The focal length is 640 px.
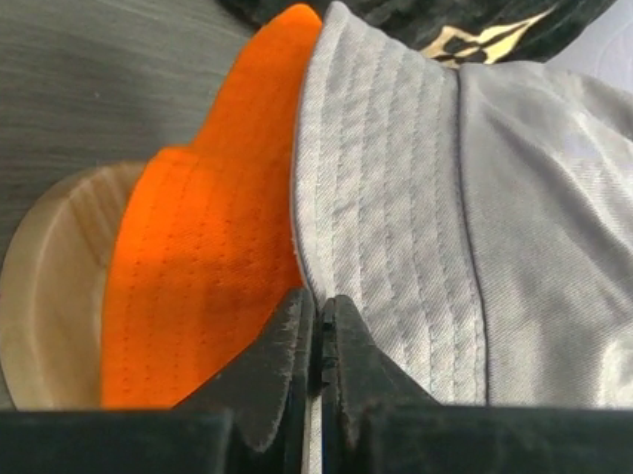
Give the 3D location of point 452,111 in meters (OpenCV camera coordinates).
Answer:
(0.040, -0.036, 0.185)

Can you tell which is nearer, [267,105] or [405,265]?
[405,265]

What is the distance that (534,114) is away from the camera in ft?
0.619

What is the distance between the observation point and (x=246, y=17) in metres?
0.479

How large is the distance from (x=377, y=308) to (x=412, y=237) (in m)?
0.023

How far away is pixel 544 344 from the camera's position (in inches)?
6.30

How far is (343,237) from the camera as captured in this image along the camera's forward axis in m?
0.155

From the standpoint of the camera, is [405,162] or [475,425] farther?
[405,162]

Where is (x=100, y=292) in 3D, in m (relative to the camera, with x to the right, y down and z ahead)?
(-0.094, 0.024, 0.280)

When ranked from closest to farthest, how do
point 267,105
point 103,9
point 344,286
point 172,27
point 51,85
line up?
point 344,286
point 267,105
point 51,85
point 103,9
point 172,27

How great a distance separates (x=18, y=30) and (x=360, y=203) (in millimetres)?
212

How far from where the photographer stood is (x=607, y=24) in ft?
2.544

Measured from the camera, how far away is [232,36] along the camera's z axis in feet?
1.497

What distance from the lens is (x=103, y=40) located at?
33.8cm

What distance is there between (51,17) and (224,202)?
0.193 m

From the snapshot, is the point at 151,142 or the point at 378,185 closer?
the point at 378,185

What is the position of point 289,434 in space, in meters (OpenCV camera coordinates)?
(-0.003, 0.023, 0.076)

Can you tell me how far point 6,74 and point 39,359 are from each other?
0.126m

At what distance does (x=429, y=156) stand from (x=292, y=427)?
4.38 inches

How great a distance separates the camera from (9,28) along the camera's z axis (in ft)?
0.934

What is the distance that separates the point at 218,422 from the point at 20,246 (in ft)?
0.838

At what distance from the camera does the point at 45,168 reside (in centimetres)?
29.2

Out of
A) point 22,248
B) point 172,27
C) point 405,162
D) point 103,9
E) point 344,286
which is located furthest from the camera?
point 172,27
